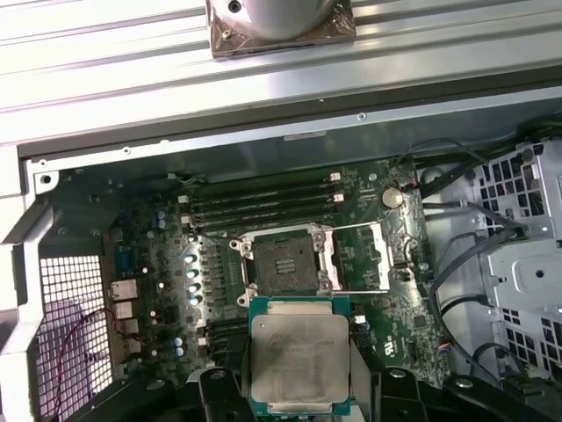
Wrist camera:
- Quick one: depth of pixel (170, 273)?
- About 13.5 in.
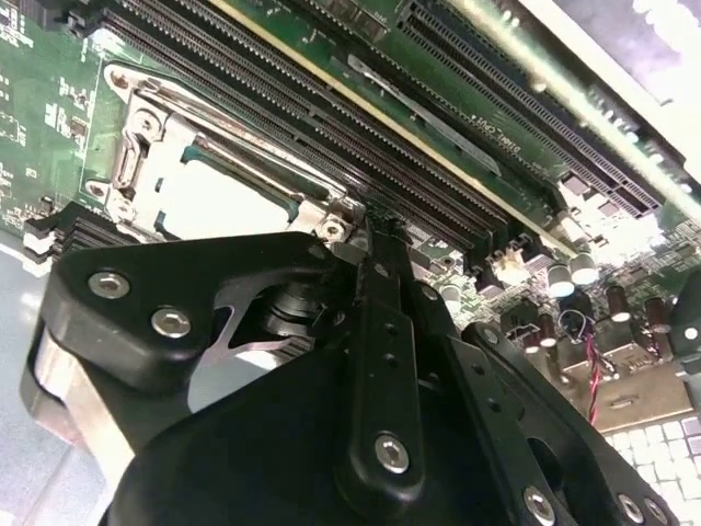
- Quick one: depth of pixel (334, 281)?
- About 4.6 in.
